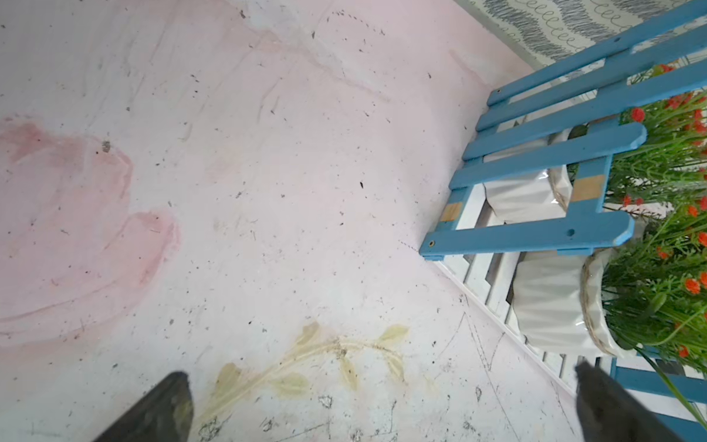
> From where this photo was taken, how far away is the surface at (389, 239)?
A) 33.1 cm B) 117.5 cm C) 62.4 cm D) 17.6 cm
A
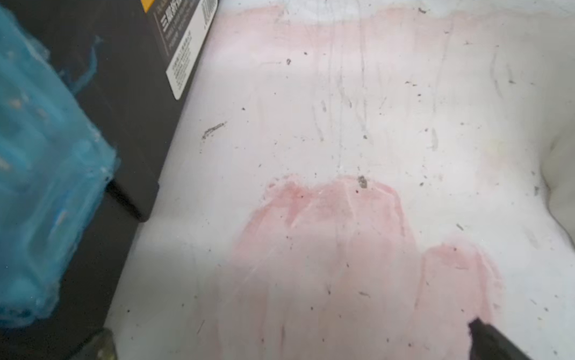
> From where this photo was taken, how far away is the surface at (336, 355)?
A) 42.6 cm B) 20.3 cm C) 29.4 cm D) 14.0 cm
D
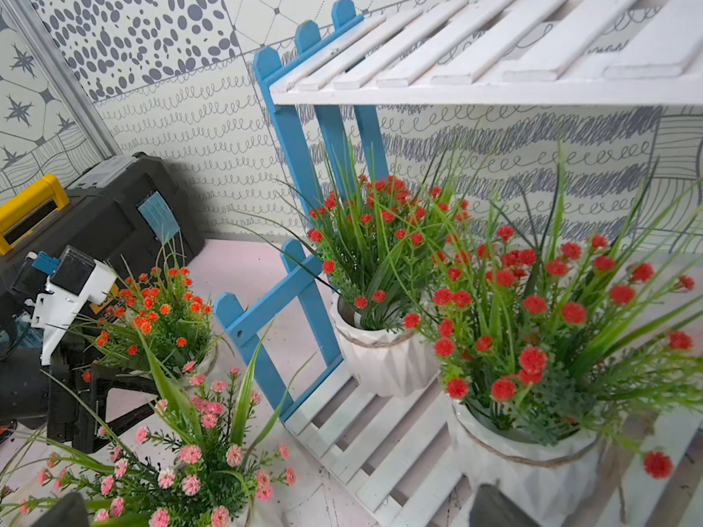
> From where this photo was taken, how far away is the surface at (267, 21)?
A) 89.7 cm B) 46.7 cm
B
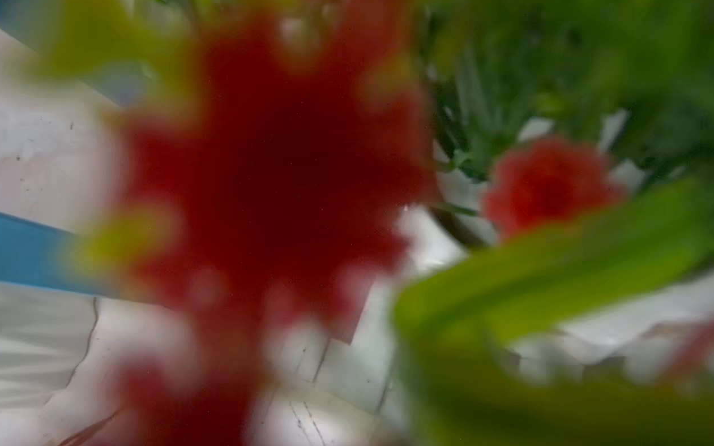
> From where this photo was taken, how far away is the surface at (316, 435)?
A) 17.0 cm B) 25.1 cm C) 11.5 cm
A
